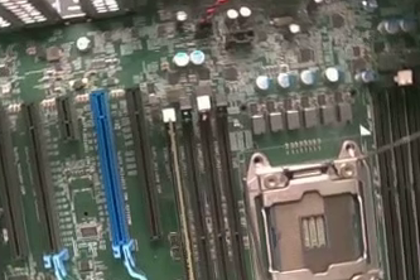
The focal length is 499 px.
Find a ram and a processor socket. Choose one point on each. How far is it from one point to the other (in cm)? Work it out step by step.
Ram: pixel (183, 202), depth ≈ 29.7 cm
Processor socket: pixel (313, 229), depth ≈ 30.2 cm
Offset across the image ≈ 8.1 cm
Depth offset = 30.2 - 29.7 = 0.5 cm
Distance = sqrt(offset across the image^2 + depth offset^2) = sqrt(8.1^2 + 0.5^2) = 8.1 cm
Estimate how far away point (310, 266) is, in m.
0.30
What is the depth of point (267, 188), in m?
0.30
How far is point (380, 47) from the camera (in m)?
0.30
